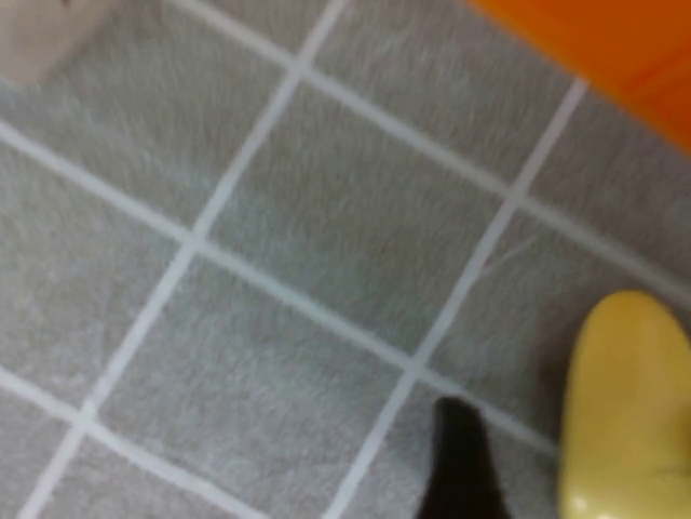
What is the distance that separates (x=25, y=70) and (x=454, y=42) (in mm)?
82

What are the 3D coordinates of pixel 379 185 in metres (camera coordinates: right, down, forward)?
(0.007, -0.018, 0.128)

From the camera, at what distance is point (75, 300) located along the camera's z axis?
0.123 m

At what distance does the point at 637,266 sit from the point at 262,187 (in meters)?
0.075

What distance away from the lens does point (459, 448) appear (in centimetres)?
9.6

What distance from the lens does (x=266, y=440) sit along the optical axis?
123mm

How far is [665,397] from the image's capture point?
0.111 metres

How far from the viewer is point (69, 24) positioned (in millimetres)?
121

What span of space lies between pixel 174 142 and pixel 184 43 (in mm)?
19

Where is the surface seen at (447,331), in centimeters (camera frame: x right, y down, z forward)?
(2.0, 1.1, 12.8)

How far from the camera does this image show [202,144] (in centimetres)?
12.6

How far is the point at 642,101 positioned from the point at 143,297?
0.103 metres

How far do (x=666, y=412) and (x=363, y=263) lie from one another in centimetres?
5.9

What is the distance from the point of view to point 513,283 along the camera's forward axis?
12.9 cm

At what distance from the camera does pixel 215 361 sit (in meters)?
0.124

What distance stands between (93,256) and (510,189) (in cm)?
8.1

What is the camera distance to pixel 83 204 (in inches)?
4.88

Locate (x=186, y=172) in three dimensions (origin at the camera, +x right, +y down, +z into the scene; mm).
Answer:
(-30, -20, 126)
